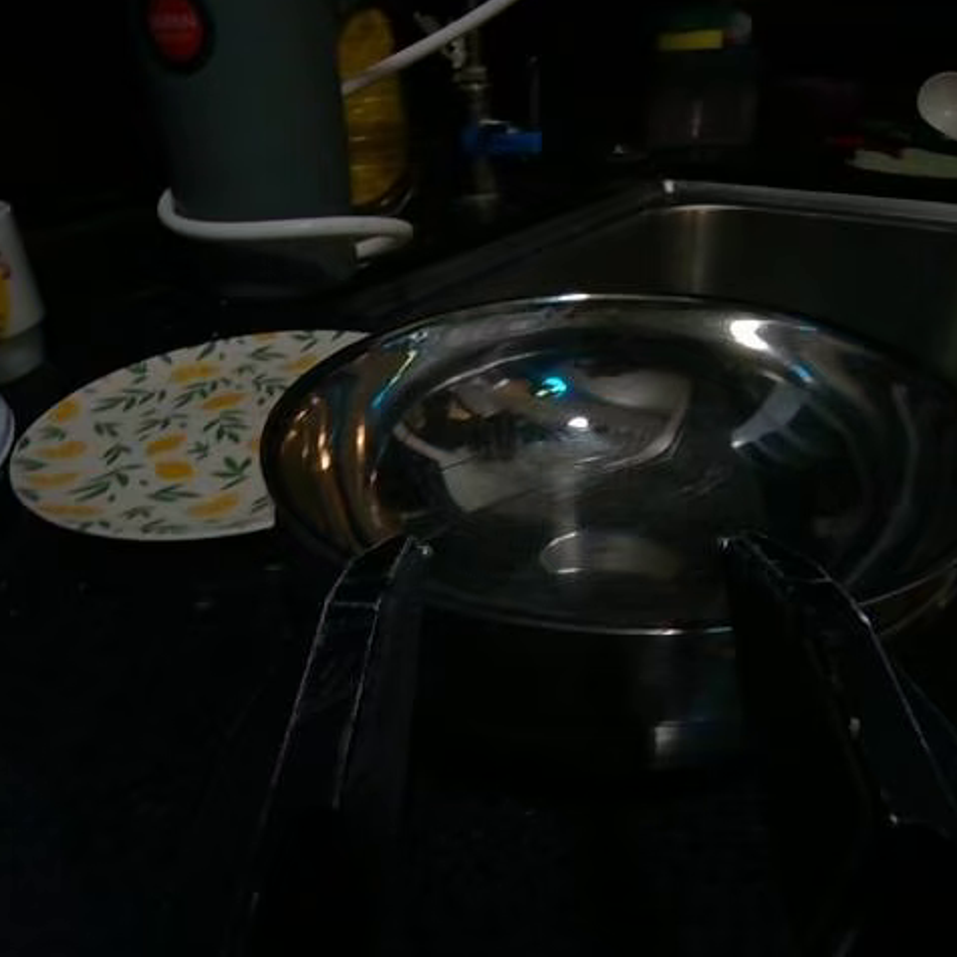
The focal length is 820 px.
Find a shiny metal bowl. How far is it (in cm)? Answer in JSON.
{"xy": [575, 444], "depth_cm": 24.7}
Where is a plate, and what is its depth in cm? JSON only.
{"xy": [144, 454], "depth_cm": 34.3}
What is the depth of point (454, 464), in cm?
22.6
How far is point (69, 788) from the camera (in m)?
0.20
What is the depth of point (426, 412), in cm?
23.1
